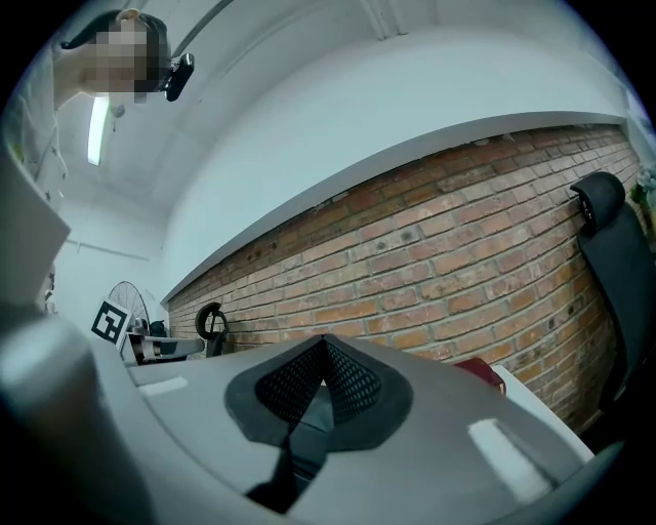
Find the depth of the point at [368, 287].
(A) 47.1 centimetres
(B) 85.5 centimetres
A
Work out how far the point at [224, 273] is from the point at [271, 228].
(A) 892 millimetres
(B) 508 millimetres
B
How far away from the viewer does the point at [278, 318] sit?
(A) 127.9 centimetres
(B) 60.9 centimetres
B
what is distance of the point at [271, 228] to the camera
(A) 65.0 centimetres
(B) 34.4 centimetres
A
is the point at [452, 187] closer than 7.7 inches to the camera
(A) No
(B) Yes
A
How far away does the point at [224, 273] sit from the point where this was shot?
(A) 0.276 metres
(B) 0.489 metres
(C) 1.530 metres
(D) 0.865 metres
D
